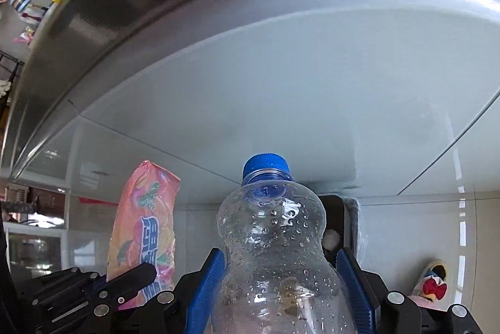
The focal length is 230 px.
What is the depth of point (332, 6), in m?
0.077
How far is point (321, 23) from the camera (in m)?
0.089
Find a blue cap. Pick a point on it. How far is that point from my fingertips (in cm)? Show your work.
Where the fingertips would meet: at (280, 260), depth ≈ 12.9 cm
Blue cap: at (260, 161), depth ≈ 14.3 cm
Forward = object depth - fingertip depth = 14.3 - 12.9 = 1.4 cm
Right of the fingertips ≈ -1.2 cm
Down from the fingertips ≈ -5.8 cm
Total distance = √(forward² + right² + down²) = √(1.4² + (-1.2)² + (-5.8)²) = 6.1 cm
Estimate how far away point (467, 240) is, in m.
0.598
